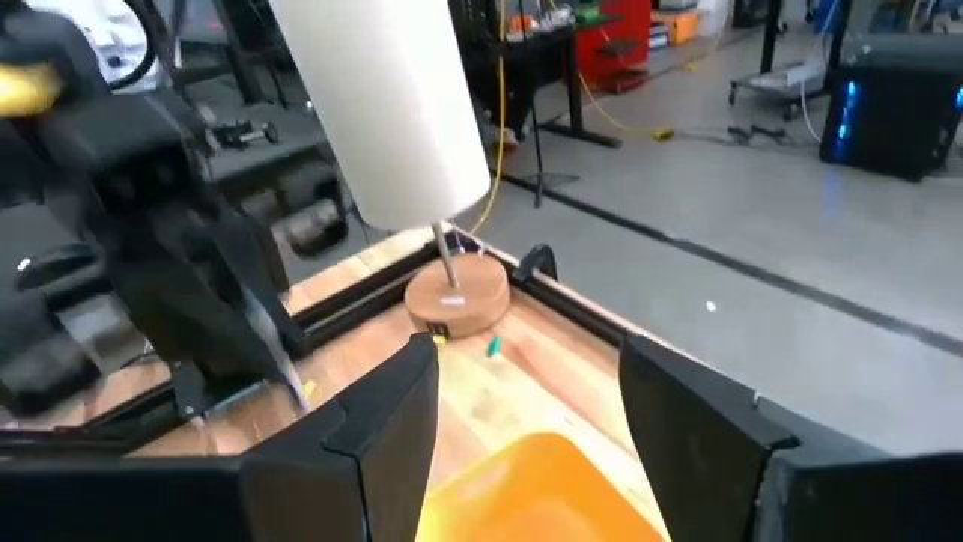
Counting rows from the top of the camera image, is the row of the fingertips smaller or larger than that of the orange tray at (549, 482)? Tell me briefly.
The row number is smaller for the fingertips.
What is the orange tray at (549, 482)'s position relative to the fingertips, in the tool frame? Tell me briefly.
I'd say 3.8 centimeters right, 25.2 centimeters down and 22.3 centimeters forward.
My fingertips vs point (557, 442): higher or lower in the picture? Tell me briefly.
The fingertips are higher in the picture.
